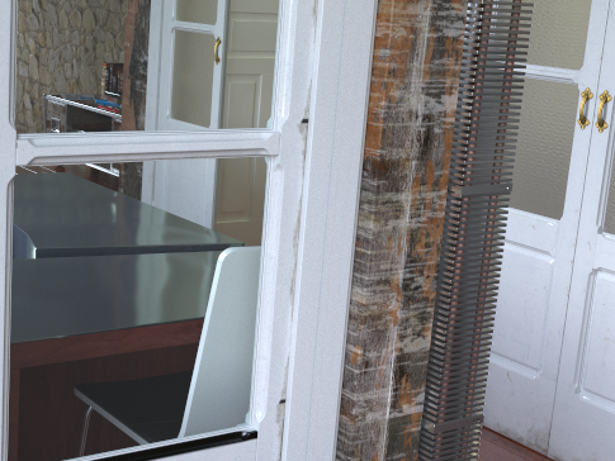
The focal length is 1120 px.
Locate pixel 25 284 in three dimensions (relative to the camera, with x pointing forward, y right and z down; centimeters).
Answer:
(141, -36, 7)

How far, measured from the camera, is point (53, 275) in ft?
4.70

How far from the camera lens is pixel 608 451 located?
3378 mm

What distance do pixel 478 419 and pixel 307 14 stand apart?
2.51ft

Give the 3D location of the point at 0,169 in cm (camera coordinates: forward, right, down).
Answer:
(134, -37, -7)

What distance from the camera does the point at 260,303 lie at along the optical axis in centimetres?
165

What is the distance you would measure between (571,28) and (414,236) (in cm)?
184

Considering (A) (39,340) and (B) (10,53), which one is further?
(A) (39,340)

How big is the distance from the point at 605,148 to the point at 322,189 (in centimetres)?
187

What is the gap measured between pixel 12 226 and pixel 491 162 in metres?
0.78

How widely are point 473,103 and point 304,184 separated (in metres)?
0.32

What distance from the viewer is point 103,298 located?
58.5 inches

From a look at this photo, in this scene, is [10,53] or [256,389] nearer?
[10,53]

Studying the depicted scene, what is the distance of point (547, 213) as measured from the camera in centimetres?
352

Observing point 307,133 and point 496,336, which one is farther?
point 496,336

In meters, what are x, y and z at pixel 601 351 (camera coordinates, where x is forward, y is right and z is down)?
(3.39, 0.86, 0.36)

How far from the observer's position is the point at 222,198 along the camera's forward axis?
5.15ft

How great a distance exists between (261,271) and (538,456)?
2.17 metres

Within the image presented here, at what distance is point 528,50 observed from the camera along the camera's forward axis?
3.53 metres

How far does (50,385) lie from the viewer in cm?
146

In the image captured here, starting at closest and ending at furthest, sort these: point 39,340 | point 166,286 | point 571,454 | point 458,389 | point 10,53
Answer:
1. point 10,53
2. point 39,340
3. point 166,286
4. point 458,389
5. point 571,454

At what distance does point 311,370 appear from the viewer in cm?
171

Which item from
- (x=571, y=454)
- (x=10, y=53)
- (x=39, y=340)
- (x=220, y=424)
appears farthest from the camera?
(x=571, y=454)
